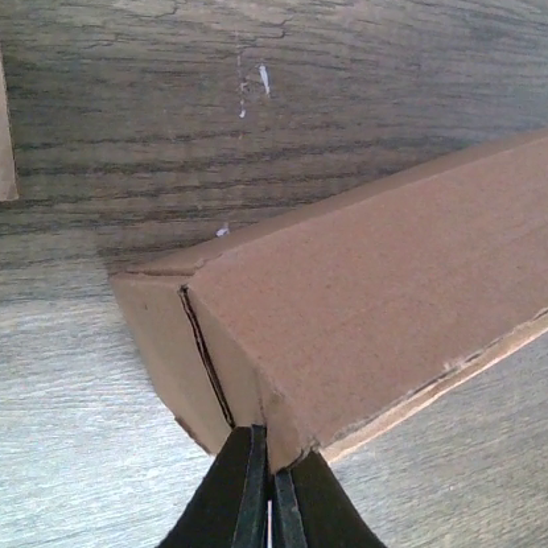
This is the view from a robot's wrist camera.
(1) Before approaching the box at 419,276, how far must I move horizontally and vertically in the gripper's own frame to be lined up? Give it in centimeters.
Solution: You'd move 3.3 cm right and 2.3 cm up.
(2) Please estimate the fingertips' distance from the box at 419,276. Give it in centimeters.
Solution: Distance is 4.9 cm.
